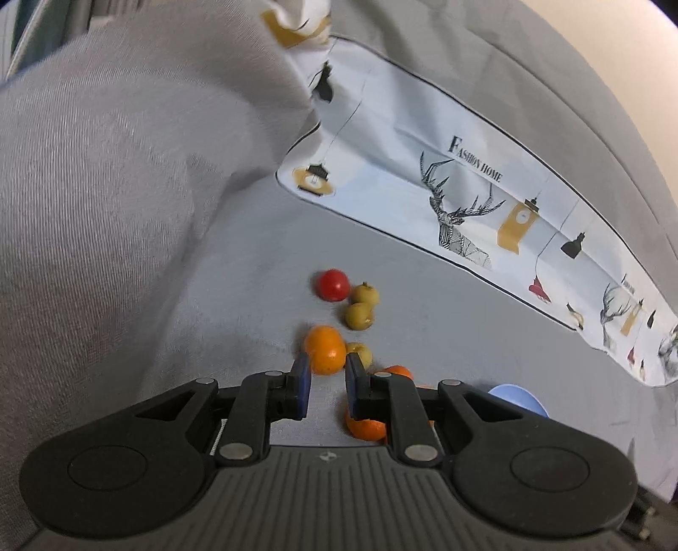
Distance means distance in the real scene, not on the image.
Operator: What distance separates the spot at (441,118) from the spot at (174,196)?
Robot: approximately 43.2 cm
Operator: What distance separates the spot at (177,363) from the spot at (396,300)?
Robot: approximately 24.4 cm
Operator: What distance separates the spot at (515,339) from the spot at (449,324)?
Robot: approximately 14.7 cm
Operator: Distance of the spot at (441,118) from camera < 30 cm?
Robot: no
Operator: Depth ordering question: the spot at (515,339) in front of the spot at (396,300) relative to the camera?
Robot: no
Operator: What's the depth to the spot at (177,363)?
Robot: approximately 20.6 cm
